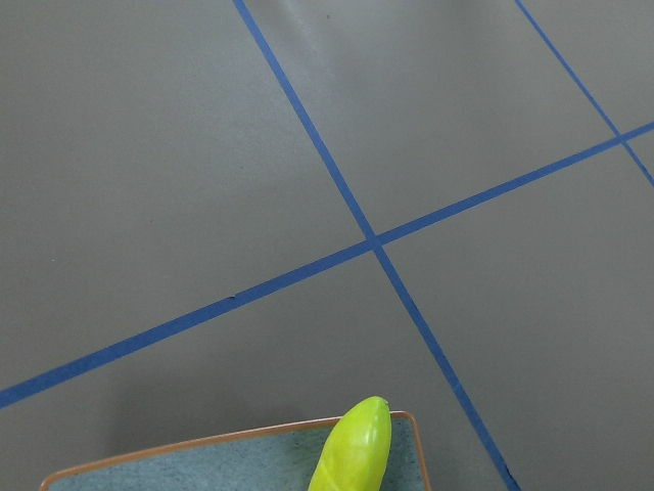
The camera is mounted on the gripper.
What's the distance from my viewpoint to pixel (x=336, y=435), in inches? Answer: Somewhere near 10.4 in.
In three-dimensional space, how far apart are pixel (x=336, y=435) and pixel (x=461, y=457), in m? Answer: About 0.153 m, straight-line.
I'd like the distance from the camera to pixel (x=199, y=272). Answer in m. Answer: Close to 0.356 m.
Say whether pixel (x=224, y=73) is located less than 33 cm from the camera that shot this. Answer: No.
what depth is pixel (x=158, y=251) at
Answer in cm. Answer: The depth is 35.2 cm.
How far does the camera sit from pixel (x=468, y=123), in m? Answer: I'd estimate 0.519 m.
